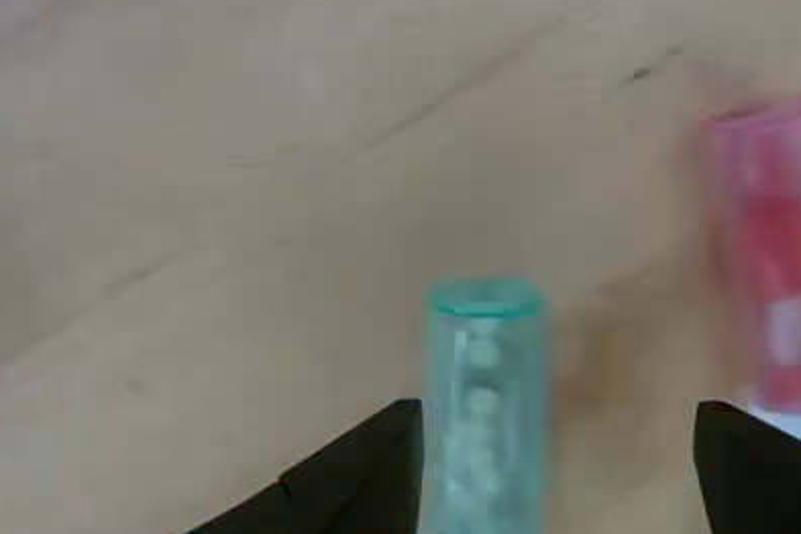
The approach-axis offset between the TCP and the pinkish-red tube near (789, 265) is 4.3 cm.
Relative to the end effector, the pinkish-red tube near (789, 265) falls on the right.
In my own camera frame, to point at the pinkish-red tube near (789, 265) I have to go up.
